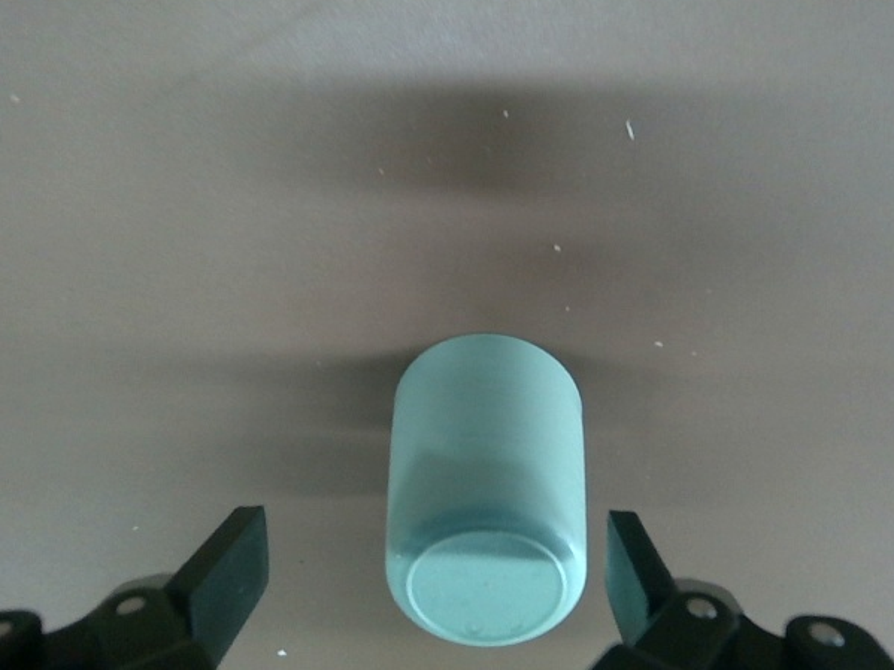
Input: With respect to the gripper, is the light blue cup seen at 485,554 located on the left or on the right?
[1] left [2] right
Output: 2
